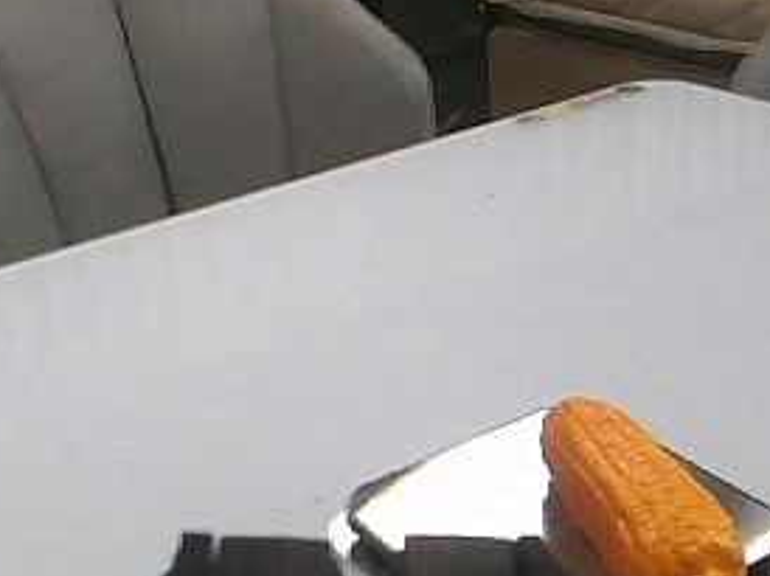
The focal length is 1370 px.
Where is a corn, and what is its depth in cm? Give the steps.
Location: (661, 535)
Edges: (597, 549), (686, 468)
Span in the image = sqrt((686 - 597)^2 + (549 - 468)^2) = 120 px
Physical span ≈ 4.4 cm
Depth = focal length * physical span / span in the image = 1370 * 4.4 / 120 = 50.2 cm
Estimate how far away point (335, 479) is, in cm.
66.4
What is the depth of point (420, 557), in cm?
11.5
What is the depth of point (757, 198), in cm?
94.4
